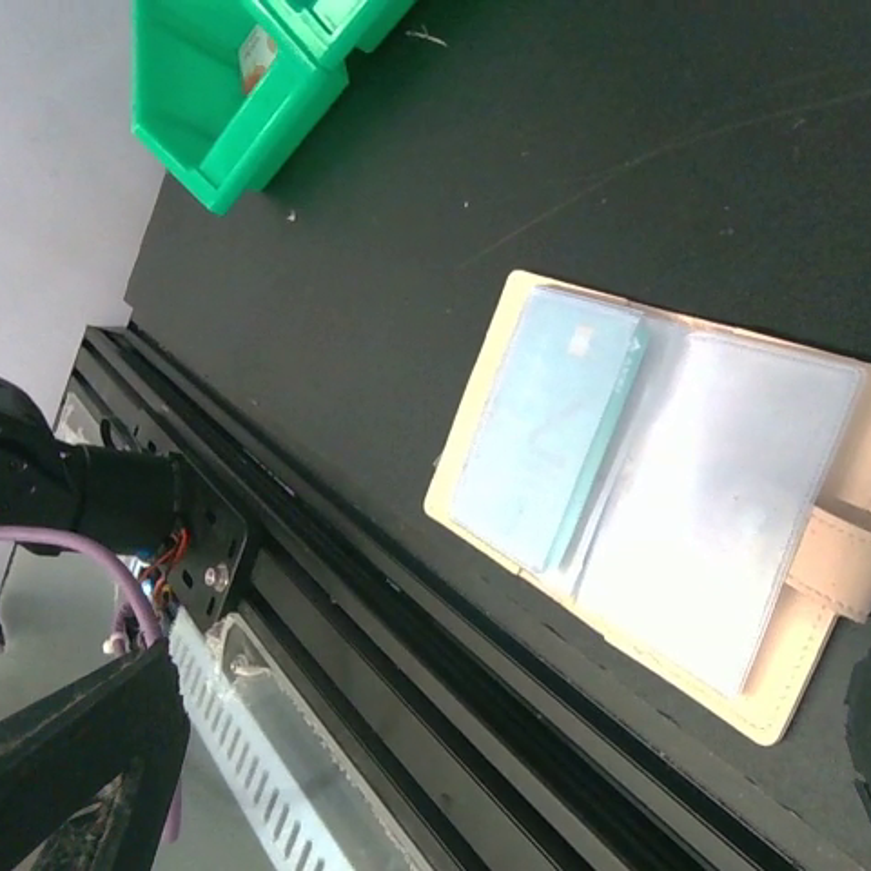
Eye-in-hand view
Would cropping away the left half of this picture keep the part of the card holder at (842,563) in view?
Yes.
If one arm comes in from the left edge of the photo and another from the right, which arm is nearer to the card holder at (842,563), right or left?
Right.
